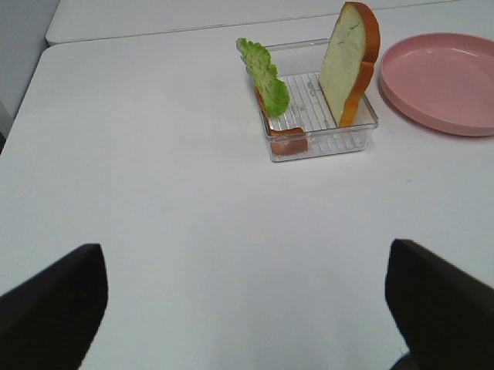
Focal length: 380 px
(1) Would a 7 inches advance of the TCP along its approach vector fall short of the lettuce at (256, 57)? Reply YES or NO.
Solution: YES.
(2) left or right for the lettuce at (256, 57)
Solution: Right.
